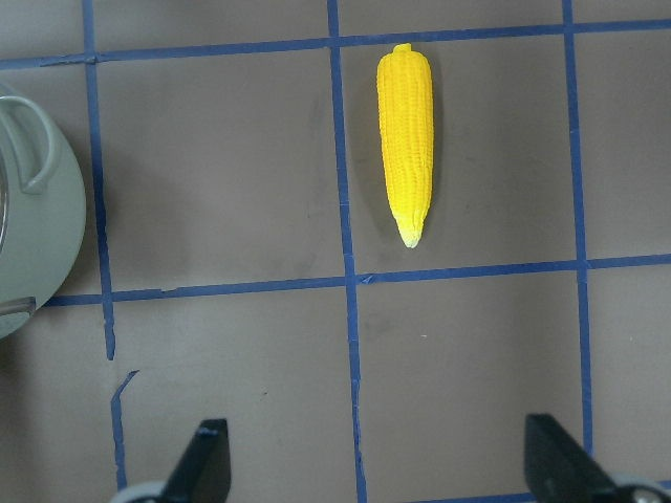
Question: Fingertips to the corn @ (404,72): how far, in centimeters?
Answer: 36.1 cm

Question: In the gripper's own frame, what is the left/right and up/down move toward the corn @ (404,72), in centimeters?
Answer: 4.6 cm right, 19.1 cm up

